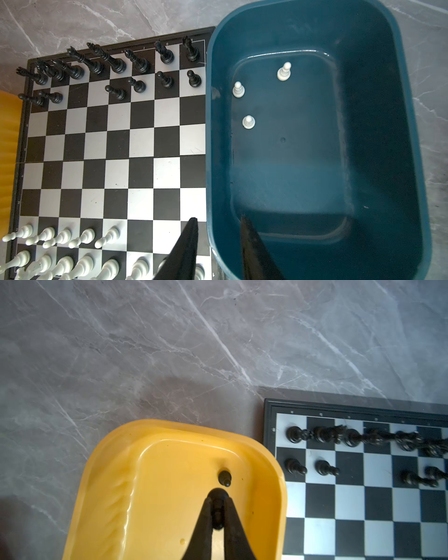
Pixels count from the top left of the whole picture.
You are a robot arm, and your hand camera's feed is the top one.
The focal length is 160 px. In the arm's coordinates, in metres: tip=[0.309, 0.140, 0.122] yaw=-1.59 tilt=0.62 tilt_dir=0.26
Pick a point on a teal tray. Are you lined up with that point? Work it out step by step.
Teal tray: at (378, 146)
Going straight down, the gripper lands at: (233, 190)
Offset right in the picture ≈ 0.138 m
Offset up in the picture ≈ 0.049 m
Picture right, in the arm's axes = (cos(yaw), sin(yaw)) = (cos(-1.59), sin(-1.59)) = (-0.019, -1.000)
Picture up, in the arm's axes = (-sin(yaw), cos(yaw)) = (1.000, -0.019)
Move = offset right × picture right + offset up × picture up = 0.138 × (-0.019, -1.000) + 0.049 × (1.000, -0.019) = (0.046, -0.139) m
Goal = tip + move = (0.309, 0.140) + (0.046, -0.139) = (0.355, 0.001) m
Length of the move = √(0.046² + (-0.139)²) = 0.146 m
Lined up (within 0.02 m)? 0.146 ≥ 0.02, so no
